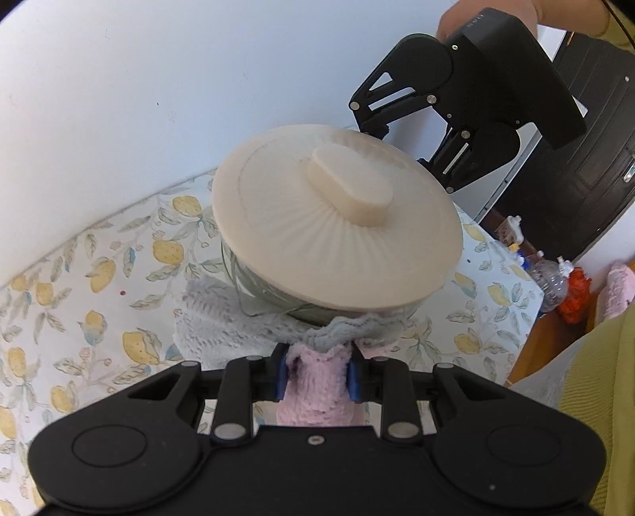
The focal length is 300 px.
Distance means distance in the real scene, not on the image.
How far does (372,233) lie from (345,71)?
44.2 cm

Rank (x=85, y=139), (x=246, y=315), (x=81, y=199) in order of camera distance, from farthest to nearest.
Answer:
1. (x=81, y=199)
2. (x=85, y=139)
3. (x=246, y=315)

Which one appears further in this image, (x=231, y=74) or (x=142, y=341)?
(x=231, y=74)

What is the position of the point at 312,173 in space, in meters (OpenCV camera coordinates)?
(-0.002, -0.057, 0.162)

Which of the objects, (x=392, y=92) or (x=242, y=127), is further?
(x=242, y=127)

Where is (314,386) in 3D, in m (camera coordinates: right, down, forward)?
(-0.001, 0.047, 0.117)

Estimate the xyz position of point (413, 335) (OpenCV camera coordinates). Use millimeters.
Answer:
(115, 73, 330)

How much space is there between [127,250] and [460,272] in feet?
1.505

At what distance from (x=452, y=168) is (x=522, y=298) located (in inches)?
12.26

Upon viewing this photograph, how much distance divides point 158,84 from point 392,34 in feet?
1.420

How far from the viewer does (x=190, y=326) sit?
13.9 cm

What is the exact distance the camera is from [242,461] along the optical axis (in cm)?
5.0

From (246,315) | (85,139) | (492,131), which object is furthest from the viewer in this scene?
(85,139)

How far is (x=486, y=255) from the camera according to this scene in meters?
0.430

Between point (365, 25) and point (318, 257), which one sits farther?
point (365, 25)

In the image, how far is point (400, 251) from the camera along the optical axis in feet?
0.499

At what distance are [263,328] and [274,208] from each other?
2.42 inches

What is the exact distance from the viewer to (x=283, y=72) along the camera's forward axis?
1.197 ft

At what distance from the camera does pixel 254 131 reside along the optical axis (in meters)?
0.426

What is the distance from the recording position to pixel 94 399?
0.712 ft

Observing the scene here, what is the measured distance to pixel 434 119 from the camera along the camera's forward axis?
758 millimetres

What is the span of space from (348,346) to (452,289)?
0.307 meters

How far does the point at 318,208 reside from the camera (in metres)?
0.155
